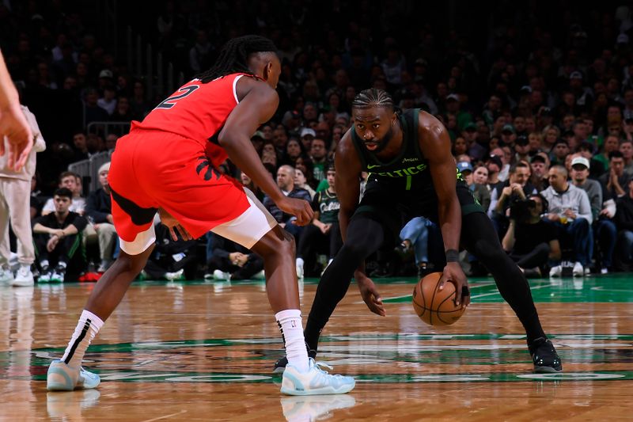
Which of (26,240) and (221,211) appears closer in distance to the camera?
(221,211)

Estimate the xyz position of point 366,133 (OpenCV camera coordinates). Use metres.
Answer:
(0.23, -0.36, 8.08)

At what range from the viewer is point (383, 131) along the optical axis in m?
8.08

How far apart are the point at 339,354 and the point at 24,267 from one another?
1045cm

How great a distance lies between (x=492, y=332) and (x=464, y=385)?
3.34 metres

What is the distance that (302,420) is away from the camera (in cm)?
589

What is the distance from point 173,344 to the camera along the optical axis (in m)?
9.72

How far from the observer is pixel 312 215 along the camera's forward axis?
7148 millimetres

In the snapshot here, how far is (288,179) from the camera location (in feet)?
69.8

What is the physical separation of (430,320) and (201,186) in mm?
1567

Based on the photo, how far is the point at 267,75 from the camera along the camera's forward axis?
25.7 feet

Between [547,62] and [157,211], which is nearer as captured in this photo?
[157,211]

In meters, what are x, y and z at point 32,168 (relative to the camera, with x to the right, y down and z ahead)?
(-3.03, -0.46, 18.79)

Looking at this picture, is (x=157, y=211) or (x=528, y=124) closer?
(x=157, y=211)

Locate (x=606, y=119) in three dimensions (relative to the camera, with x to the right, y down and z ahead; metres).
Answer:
(4.01, -1.27, 24.33)

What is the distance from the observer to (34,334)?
1070cm

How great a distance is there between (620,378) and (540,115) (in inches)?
686

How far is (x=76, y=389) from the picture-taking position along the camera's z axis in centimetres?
728

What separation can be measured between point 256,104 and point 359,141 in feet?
4.05

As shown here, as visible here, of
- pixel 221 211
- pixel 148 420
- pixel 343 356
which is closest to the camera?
pixel 148 420

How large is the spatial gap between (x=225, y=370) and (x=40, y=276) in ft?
42.4

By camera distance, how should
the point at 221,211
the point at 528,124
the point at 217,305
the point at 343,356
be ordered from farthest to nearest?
1. the point at 528,124
2. the point at 217,305
3. the point at 343,356
4. the point at 221,211

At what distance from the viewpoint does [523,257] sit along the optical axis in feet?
65.4
